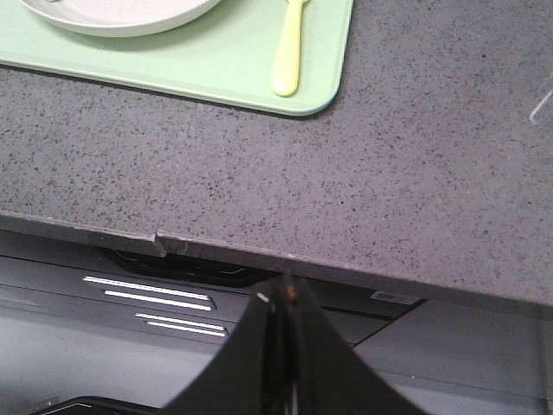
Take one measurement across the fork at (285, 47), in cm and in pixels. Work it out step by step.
Physical span: about 2.0 cm
Endpoints: (278, 46), (300, 49)
Apparent span = sqrt((300 - 278)^2 + (49 - 46)^2) = 22 px
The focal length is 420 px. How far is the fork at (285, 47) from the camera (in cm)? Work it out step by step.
Depth = focal length * physical span / apparent span = 420 * 2.0 / 22 = 38.2 cm
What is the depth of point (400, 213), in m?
0.312
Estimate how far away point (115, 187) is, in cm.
31.6
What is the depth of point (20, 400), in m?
0.959
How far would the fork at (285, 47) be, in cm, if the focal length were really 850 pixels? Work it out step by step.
Depth = focal length * physical span / apparent span = 850 * 2.0 / 22 = 77.3 cm
